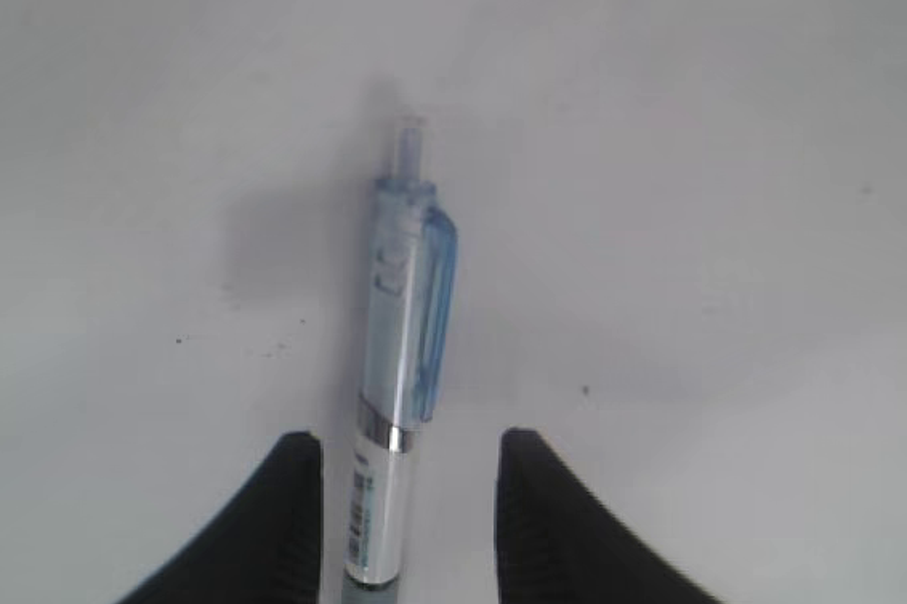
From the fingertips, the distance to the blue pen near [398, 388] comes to 0.029 m.
